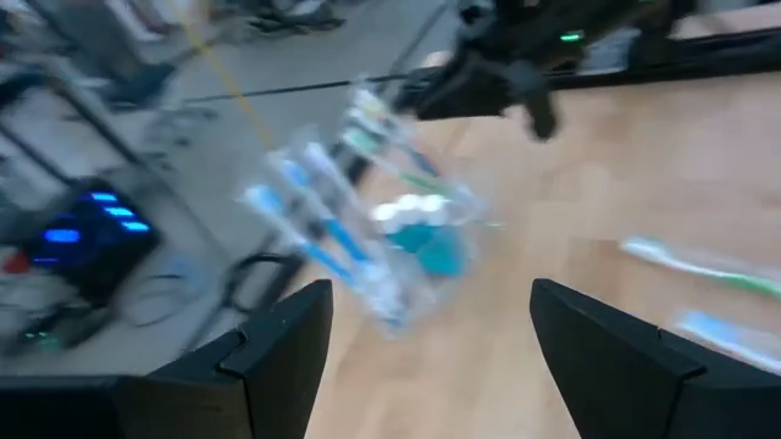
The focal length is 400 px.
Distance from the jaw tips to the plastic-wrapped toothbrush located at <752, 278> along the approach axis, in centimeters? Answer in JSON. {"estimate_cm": 18.2}
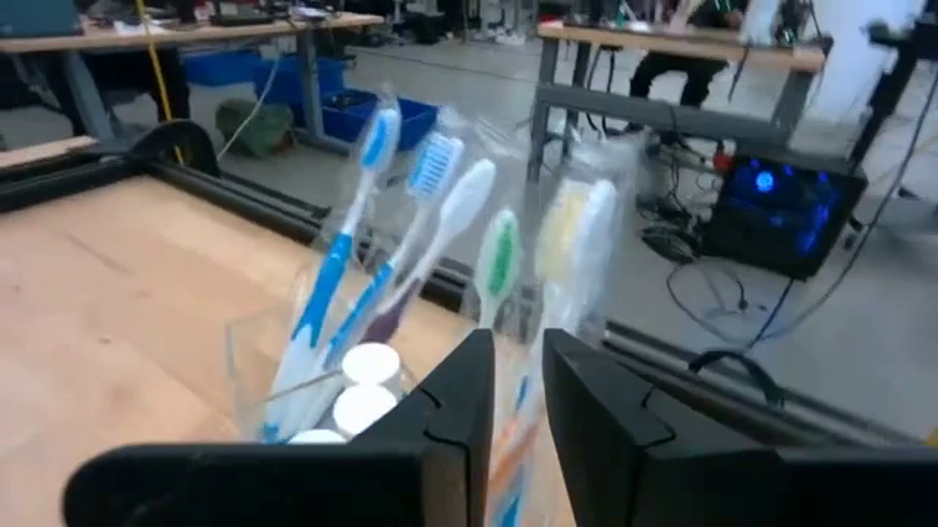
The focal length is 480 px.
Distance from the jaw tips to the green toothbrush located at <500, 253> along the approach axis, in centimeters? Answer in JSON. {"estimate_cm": 4.8}
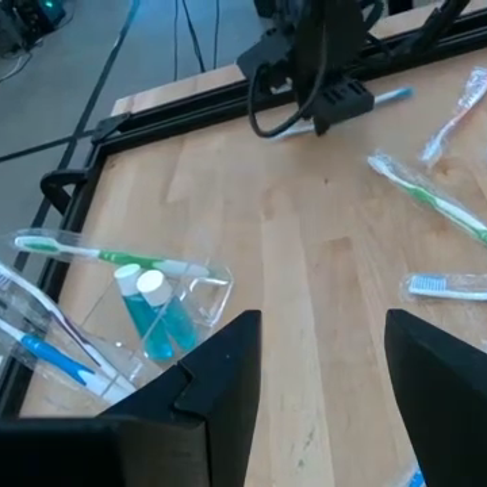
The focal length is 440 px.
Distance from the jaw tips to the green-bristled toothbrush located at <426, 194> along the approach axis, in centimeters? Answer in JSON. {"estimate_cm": 34.3}
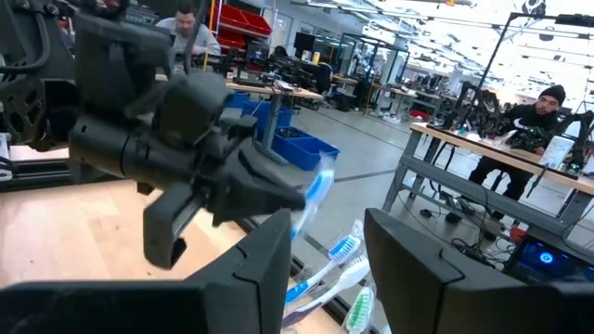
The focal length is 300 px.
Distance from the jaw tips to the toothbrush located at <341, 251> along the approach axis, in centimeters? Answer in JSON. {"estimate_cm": 12.7}
